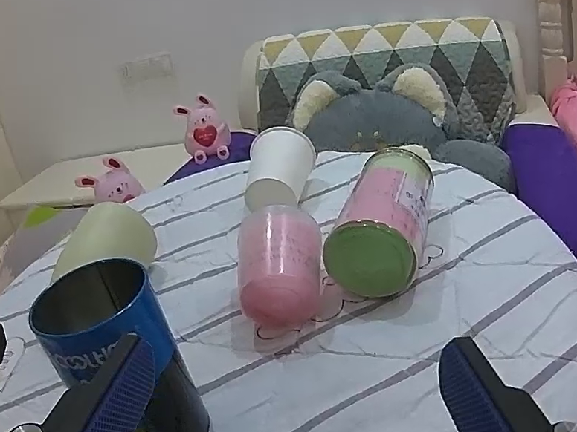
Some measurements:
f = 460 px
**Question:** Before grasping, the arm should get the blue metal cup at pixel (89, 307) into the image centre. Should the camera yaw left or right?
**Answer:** left

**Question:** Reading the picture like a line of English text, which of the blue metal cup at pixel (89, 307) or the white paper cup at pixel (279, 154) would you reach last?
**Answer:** the white paper cup

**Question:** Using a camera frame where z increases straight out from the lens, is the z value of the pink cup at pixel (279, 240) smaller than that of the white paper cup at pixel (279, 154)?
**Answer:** yes

